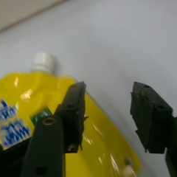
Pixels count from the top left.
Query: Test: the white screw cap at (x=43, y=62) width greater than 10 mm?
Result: yes
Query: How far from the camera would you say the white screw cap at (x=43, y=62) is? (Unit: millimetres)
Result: Roughly 168 mm from the viewpoint.
